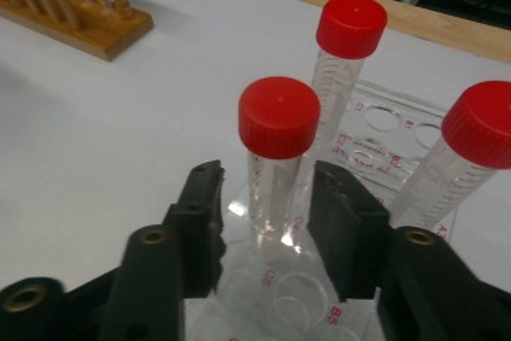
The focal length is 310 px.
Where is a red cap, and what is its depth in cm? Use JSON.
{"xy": [280, 104], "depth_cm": 6.1}
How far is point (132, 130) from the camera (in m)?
0.244
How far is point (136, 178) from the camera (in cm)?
21.8
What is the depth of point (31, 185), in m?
0.216
